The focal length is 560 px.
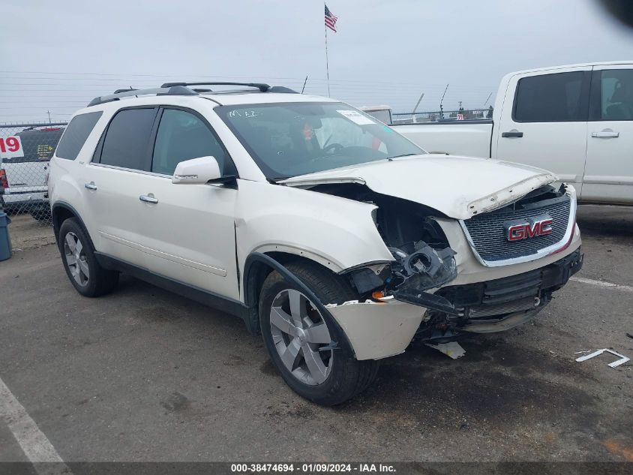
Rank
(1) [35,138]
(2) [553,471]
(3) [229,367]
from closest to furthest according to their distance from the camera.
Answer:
(2) [553,471] < (3) [229,367] < (1) [35,138]

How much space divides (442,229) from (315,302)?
0.76 metres

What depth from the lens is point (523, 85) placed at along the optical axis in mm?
6846

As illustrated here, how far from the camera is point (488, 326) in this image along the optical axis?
3.10m

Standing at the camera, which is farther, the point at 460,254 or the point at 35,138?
the point at 35,138

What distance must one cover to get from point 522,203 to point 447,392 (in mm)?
1190

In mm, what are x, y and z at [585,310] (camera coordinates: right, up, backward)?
(2122, -574, -4452)

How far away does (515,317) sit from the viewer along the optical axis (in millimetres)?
3214

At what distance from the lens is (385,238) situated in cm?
310

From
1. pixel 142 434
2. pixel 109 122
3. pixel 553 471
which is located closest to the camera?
pixel 553 471

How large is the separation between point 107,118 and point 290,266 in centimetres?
282

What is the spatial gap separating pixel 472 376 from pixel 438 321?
74 centimetres

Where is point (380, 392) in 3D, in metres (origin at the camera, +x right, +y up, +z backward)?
(0.39, -0.93, -3.39)

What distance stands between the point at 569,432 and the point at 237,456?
66.7 inches

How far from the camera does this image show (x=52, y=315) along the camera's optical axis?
517cm

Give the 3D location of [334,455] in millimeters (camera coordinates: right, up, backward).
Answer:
(92, -1090, -2818)

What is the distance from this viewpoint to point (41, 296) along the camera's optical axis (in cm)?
581

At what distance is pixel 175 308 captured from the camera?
5.16m

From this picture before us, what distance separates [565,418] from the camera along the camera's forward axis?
9.85ft

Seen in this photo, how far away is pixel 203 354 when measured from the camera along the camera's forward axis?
413 cm

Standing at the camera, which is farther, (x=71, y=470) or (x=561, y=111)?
(x=561, y=111)

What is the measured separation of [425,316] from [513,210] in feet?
2.60

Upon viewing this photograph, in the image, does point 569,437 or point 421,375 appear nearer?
point 569,437
